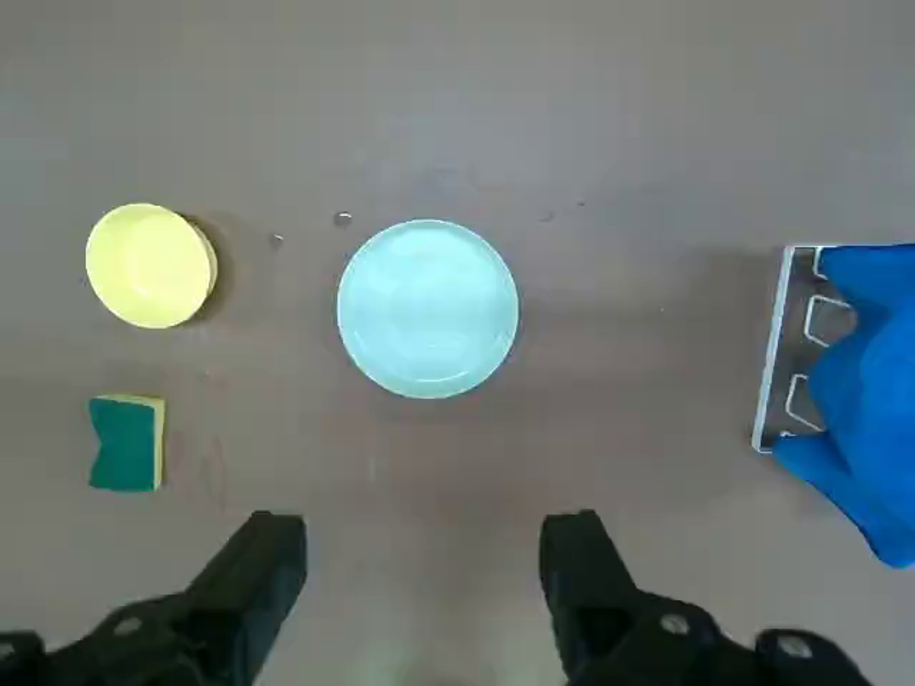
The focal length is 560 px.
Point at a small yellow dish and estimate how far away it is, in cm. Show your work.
Location: (152, 266)
Edges: (112, 312), (184, 219)
Size in the image = √((184 − 112)² + (312 − 219)²) = 118 px
Physical size ≈ 11.4 cm
Distance from the camera = focal length × physical size ÷ size in the image = 560 × 11.4 ÷ 118 = 54.1 cm
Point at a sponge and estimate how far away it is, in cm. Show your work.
Location: (127, 443)
Edges: (97, 443), (163, 443)
Size in the image = 163 − 97 = 66 px
Physical size ≈ 7.2 cm
Distance from the camera = focal length × physical size ÷ size in the image = 560 × 7.2 ÷ 66 = 61.1 cm
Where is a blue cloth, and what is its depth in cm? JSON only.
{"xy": [865, 386], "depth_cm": 44.8}
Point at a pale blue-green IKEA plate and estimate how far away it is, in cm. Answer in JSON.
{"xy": [429, 305], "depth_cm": 57.6}
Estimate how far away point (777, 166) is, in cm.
54.6
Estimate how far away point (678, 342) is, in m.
0.587
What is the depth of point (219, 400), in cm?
60.4
